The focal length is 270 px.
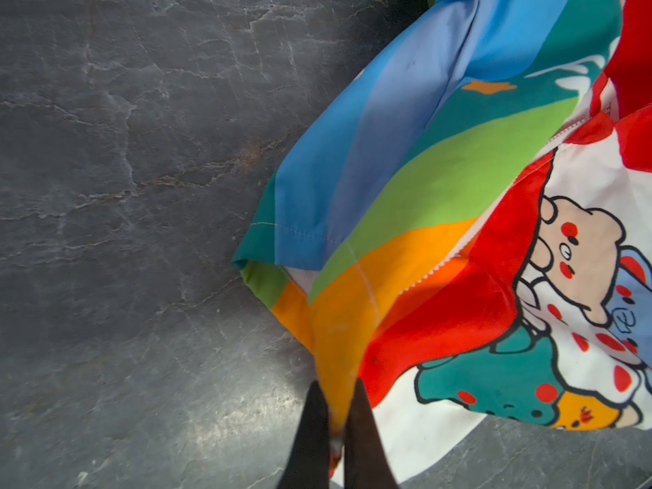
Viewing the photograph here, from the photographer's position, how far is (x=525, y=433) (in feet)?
0.793

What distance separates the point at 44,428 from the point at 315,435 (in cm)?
15.0

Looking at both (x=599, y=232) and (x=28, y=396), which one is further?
(x=599, y=232)

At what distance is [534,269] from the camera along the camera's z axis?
0.629 feet

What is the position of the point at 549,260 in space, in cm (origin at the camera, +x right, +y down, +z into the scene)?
(16.2, 1.1, 19.5)

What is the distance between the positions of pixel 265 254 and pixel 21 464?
14.1cm

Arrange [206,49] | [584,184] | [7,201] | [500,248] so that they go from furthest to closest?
[584,184] → [500,248] → [206,49] → [7,201]

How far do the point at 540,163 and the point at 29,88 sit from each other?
0.321m

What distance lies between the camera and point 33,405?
13.0 centimetres

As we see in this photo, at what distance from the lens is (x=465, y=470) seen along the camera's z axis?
21.7cm

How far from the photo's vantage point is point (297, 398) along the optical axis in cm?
17.3

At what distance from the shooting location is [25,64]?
0.131 meters

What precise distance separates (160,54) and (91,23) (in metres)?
0.032

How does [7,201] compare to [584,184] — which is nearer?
[7,201]

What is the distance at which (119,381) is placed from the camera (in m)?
0.142

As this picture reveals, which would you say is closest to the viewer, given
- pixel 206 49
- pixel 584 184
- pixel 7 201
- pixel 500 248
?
pixel 7 201

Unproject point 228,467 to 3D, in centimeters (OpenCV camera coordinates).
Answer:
(-5.5, 11.8, 15.8)

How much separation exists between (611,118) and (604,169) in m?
0.043

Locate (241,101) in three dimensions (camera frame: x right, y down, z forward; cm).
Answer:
(-5.1, -8.0, 16.4)

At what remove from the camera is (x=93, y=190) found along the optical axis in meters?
0.140

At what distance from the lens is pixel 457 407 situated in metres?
0.203

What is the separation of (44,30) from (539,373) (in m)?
0.313
